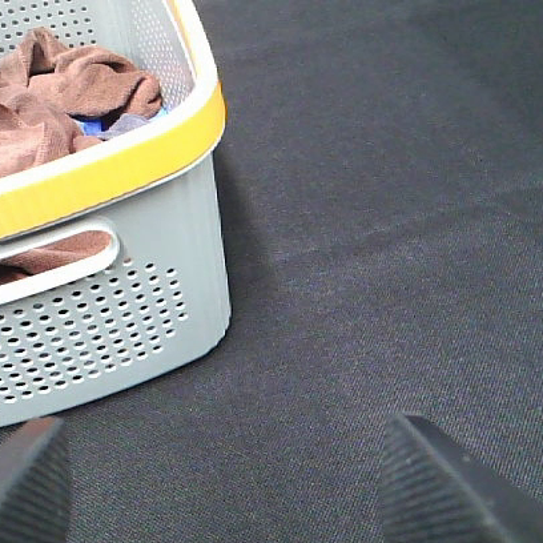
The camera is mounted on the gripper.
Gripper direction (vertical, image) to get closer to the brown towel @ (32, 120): up.
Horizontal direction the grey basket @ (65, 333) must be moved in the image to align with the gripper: right.
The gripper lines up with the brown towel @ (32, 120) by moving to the left.
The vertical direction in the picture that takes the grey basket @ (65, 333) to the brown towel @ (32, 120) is up.
